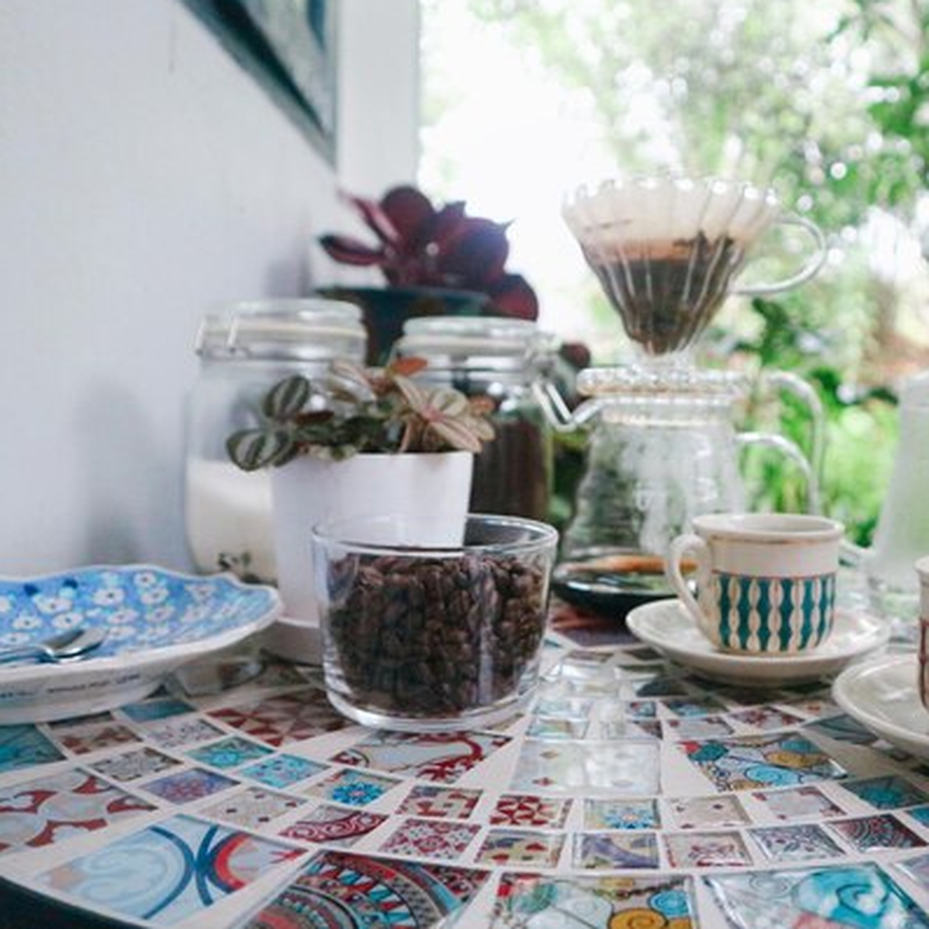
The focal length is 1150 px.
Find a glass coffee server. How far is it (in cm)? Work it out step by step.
Location: (664, 386)
Opposite edges: (626, 605), (696, 180)
Size in the image = √((696 - 626)² + (605 - 180)²) = 431 px
True size ≈ 26.2 cm
Depth = focal length × true size / size in the image = 1150 × 26.2 / 431 = 69.9 cm
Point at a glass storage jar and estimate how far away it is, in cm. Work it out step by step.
Location: (236, 404)
Opposite edges: (201, 570), (285, 299)
Size in the image = √((285 - 201)² + (570 - 299)²) = 284 px
True size ≈ 15.6 cm
Depth = focal length × true size / size in the image = 1150 × 15.6 / 284 = 63.2 cm
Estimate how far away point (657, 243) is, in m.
0.711
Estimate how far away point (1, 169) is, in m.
0.533
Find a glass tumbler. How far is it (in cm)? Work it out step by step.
Location: (432, 619)
Opposite edges: (323, 633), (547, 603)
Size in the image = √((547 - 323)² + (633 - 603)²) = 226 px
True size ≈ 9.2 cm
Depth = focal length × true size / size in the image = 1150 × 9.2 / 226 = 46.8 cm
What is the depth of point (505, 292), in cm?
96.1
